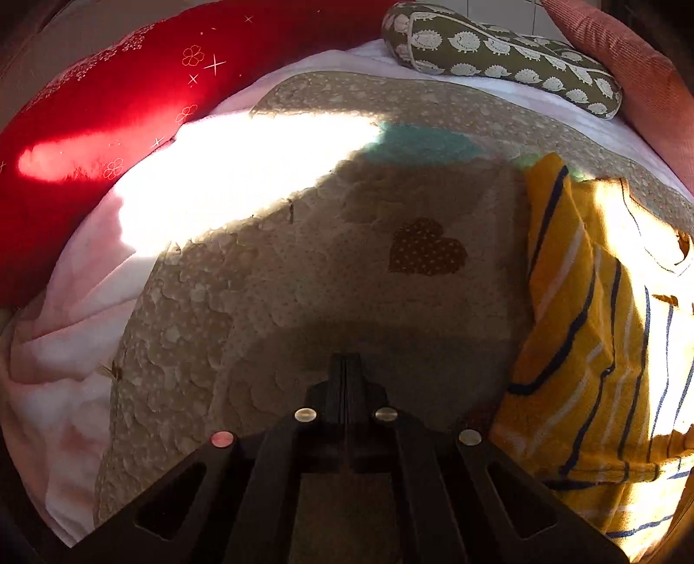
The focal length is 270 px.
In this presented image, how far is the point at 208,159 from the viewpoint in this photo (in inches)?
8.57

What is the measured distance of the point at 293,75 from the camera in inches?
9.46

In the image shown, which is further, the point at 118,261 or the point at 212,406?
the point at 118,261

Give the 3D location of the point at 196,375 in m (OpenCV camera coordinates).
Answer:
(-0.086, 0.049, 0.133)

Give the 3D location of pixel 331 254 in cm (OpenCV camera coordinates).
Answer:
(-0.7, -2.1, 15.2)

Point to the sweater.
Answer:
(594, 330)

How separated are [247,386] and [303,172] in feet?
0.498

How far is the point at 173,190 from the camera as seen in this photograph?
8.44 inches

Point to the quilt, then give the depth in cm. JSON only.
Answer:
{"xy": [260, 304], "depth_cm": 14.5}

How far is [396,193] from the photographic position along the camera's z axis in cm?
16.5

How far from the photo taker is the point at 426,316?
0.130m

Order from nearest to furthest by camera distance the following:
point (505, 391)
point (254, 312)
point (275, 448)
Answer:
point (275, 448) → point (505, 391) → point (254, 312)

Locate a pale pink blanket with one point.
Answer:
[52, 369]

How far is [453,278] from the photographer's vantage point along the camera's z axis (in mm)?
136

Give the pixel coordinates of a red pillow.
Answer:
[100,113]

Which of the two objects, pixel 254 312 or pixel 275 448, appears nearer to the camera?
pixel 275 448

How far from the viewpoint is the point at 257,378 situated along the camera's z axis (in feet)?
0.423

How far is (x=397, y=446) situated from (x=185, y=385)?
129 millimetres

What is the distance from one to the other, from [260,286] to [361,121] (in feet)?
0.549

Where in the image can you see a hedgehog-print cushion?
(499, 48)

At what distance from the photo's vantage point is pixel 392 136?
0.619 feet

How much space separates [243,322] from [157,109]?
32.0cm
